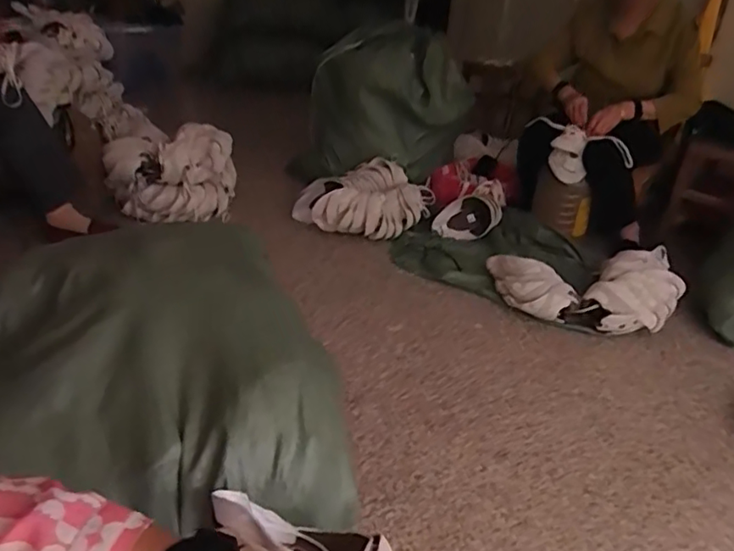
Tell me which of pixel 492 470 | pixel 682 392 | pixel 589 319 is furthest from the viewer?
pixel 589 319

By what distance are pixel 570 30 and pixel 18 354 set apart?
178.7 cm

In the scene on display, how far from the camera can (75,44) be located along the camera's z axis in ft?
4.84

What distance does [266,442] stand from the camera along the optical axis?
77.5 cm

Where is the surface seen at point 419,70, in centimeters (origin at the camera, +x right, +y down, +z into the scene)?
(17.4, -67.2, 188.1)

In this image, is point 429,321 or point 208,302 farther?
point 429,321

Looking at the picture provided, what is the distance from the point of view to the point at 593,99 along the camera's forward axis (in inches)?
76.90

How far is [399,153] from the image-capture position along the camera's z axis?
1.90 m

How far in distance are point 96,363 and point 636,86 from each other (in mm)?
1787

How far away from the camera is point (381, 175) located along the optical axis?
181.6 cm

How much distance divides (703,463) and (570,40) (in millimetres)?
1342

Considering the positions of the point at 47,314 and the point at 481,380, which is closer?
the point at 47,314

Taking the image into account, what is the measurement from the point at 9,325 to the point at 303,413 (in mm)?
516

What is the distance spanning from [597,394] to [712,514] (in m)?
0.31

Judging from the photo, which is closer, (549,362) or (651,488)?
(651,488)

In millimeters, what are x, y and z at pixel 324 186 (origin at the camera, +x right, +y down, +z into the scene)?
(-129, -267, 1725)

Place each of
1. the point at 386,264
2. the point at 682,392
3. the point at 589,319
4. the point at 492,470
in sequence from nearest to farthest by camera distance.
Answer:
the point at 492,470, the point at 682,392, the point at 589,319, the point at 386,264

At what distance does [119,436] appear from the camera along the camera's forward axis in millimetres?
769

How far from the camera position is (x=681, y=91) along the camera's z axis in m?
1.78

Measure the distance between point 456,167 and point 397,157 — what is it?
0.35m

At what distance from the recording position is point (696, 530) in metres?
1.00

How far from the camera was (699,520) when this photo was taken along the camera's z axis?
3.339 feet

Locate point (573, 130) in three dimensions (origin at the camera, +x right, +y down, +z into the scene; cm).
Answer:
(61.5, -43.3, 170.9)
